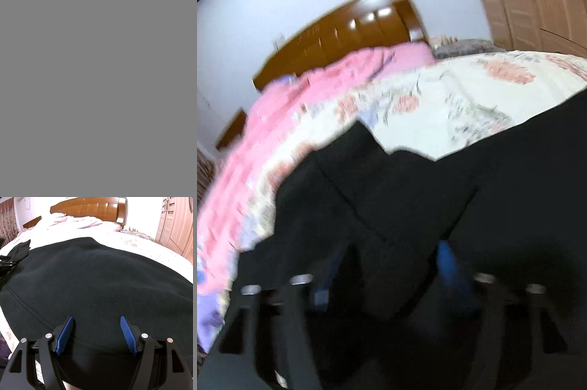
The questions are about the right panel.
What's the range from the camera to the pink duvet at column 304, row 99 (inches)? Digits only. 31.8
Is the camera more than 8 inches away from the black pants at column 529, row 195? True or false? false
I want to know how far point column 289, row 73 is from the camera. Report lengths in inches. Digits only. 51.2
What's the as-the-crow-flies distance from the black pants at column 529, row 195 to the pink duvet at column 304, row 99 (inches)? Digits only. 40.5
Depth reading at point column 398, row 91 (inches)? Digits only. 11.6
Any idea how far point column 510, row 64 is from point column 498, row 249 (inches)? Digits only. 13.6
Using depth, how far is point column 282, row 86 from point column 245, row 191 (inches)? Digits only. 47.0
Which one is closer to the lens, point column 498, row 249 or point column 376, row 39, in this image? point column 498, row 249
